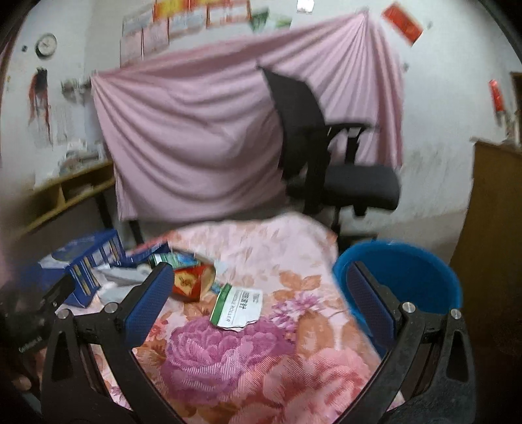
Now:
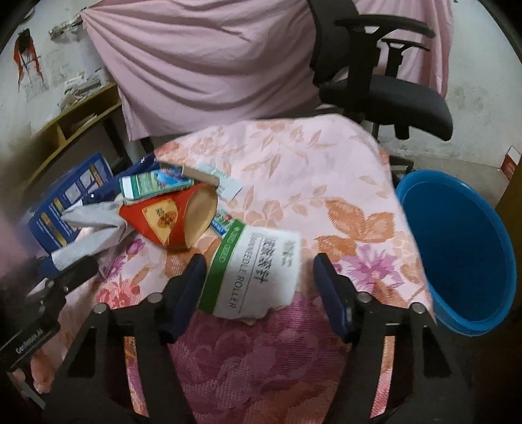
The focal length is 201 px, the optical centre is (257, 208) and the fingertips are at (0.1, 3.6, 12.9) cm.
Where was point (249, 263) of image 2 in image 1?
[235, 303]
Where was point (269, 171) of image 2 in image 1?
[245, 257]
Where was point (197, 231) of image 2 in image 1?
[203, 291]
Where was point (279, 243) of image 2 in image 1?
[251, 294]
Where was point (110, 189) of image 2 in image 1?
[133, 261]
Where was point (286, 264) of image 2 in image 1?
[255, 303]
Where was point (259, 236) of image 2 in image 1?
[240, 291]
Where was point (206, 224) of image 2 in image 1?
[207, 288]
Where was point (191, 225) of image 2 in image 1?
[202, 286]
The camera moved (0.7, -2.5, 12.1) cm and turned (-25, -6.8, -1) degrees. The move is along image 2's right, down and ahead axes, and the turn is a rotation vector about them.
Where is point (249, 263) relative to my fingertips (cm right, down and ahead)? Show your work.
Match in image 1: (235, 303)
Lens distortion: too large to triangulate
Depth ~ 11.9 cm
Right of the camera = (x - centre x) * depth / focal length = (249 - 257) * 11.9 / 201 = -0.5 cm
Down from the camera = (y - centre y) * depth / focal length = (263 - 208) * 11.9 / 201 = 3.3 cm
Offset = (right, down, depth) - fingertips = (-0.5, 3.3, 11.9) - (0.1, 3.6, 12.9) = (-0.6, -0.3, -1.0) cm
Between the fingers? yes
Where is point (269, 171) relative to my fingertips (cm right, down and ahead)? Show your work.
Match in image 1: (245, 257)
Lens distortion: small
Corrected for the turn = (245, 257) rotated by (25, 6.8, 1) degrees = (269, 168)
Parallax in y = 168 - 171 = -3 px, too small to triangulate
Depth ~ 20.6 cm
Right of the camera = (x - centre x) * depth / focal length = (269 - 257) * 20.6 / 201 = 1.2 cm
Down from the camera = (y - centre y) * depth / focal length = (171 - 208) * 20.6 / 201 = -3.8 cm
Offset = (right, down, depth) - fingertips = (1.2, -3.8, 20.6) - (0.1, 3.6, 12.9) = (1.1, -7.4, 7.7) cm
Between the fingers? no
